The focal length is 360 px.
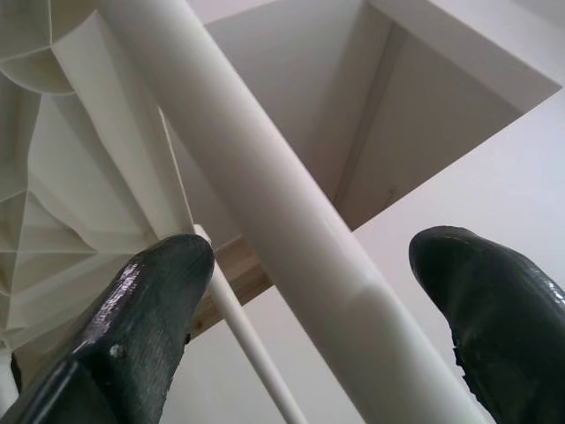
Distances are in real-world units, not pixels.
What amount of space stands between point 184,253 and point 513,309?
2.72 inches

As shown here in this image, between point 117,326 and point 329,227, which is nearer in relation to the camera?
point 117,326

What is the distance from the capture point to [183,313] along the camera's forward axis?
0.269 ft

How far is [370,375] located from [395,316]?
1.5cm

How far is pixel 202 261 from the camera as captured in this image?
9.0 cm

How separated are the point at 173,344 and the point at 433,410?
0.188 ft

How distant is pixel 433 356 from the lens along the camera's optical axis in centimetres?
8.4

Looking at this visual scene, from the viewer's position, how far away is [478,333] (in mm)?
71

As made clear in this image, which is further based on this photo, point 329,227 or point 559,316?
point 329,227

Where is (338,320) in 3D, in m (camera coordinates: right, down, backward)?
(0.013, 0.027, -0.084)

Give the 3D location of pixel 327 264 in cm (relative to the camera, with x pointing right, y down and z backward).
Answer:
(1.1, 1.4, -8.7)

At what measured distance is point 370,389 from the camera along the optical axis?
76mm

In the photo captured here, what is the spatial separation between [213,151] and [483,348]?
7.5 centimetres

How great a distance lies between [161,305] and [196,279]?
0.062ft

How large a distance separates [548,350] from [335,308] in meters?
0.041

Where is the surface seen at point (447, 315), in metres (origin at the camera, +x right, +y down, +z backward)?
(0.040, 0.026, -0.086)

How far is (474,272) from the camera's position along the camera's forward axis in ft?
0.246

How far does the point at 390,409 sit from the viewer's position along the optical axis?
75 mm

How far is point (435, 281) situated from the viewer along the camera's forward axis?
0.290 ft

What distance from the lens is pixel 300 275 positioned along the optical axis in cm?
8.7
